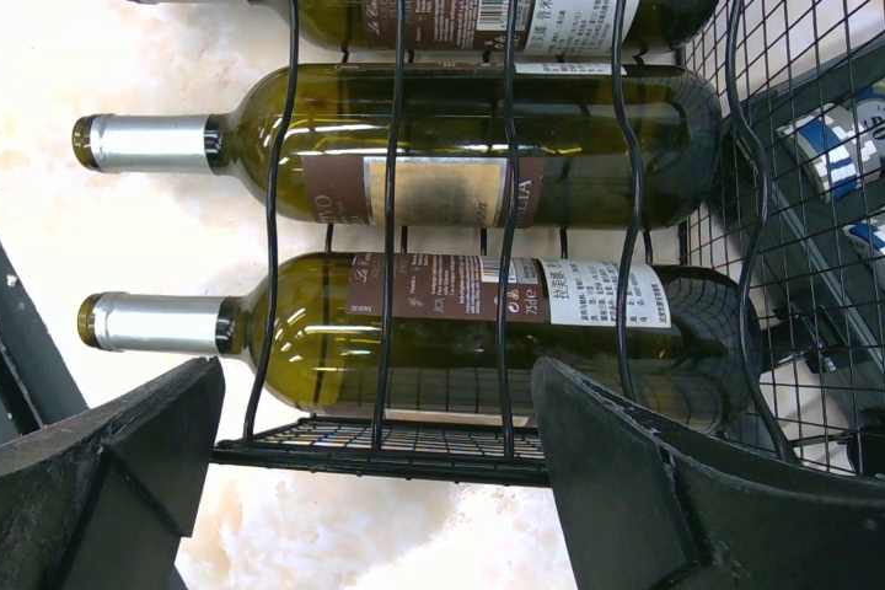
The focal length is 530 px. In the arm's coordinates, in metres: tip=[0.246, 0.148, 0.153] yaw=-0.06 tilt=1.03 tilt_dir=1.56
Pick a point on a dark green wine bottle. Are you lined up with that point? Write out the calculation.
Dark green wine bottle: at (564, 27)
Spot straight below the gripper: (381, 374)
Offset right in the picture ≈ 0.081 m
Offset up in the picture ≈ 0.161 m
Picture right, in the arm's axes = (cos(yaw), sin(yaw)) = (cos(-0.06), sin(-0.06)) = (0.998, -0.060)
Picture up, in the arm's axes = (-sin(yaw), cos(yaw)) = (0.060, 0.998)
Move = offset right × picture right + offset up × picture up = 0.081 × (0.998, -0.060) + 0.161 × (0.060, 0.998) = (0.090, 0.156) m
Target = tip + move = (0.246, 0.148) + (0.090, 0.156) = (0.336, 0.304) m
Distance to move = √(0.090² + 0.156²) = 0.180 m
Lined up (within 0.02 m)? 0.180 ≥ 0.02, so no
